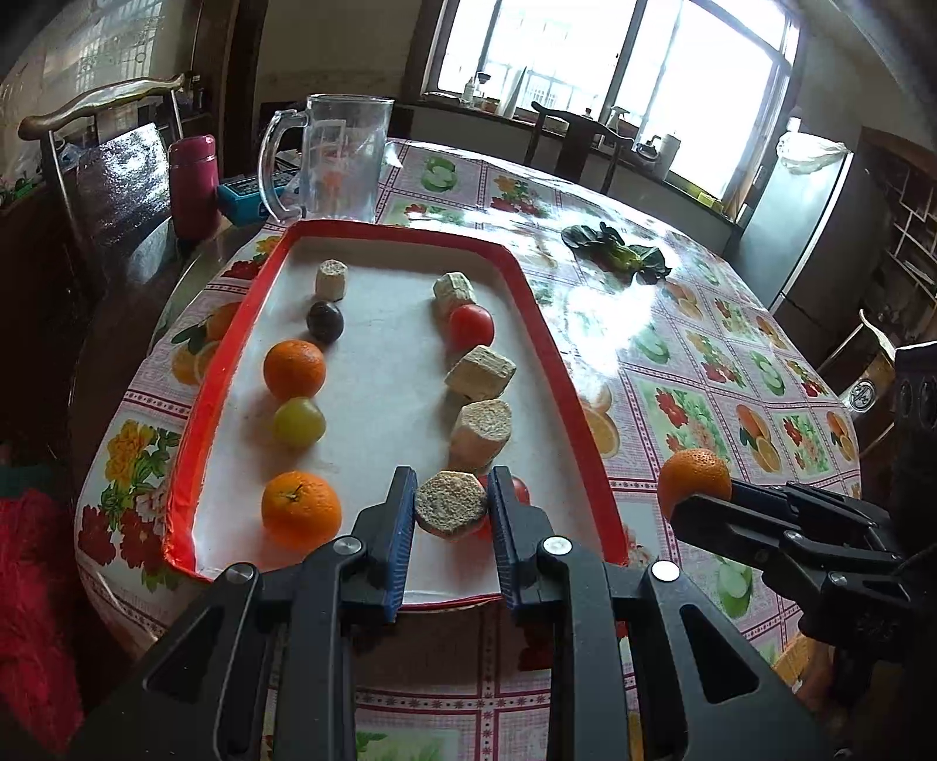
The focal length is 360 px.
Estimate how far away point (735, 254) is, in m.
1.358
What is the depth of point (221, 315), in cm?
22.9
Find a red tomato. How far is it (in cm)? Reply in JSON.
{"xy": [469, 321], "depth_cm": 24.0}
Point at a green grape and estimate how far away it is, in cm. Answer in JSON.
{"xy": [297, 421], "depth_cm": 16.3}
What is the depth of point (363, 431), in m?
0.193
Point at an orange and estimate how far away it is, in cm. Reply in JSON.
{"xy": [300, 511], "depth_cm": 12.6}
